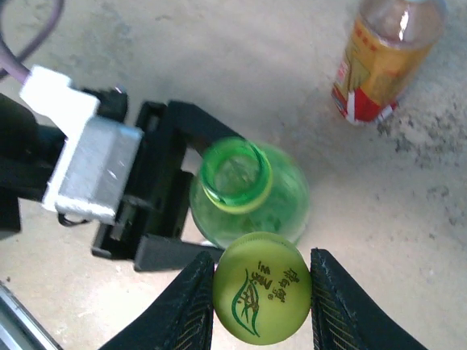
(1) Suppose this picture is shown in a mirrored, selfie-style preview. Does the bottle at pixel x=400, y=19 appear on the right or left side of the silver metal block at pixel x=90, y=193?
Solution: left
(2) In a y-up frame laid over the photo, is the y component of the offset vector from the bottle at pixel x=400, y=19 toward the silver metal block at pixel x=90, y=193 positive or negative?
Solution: negative
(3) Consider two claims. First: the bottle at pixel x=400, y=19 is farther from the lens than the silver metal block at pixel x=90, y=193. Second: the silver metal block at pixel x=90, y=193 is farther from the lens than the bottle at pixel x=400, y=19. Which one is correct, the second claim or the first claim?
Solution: the first claim
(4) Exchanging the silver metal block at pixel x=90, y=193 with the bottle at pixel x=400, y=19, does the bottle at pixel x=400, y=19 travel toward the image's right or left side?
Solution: left
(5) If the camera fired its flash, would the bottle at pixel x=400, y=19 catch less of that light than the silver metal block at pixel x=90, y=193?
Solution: yes
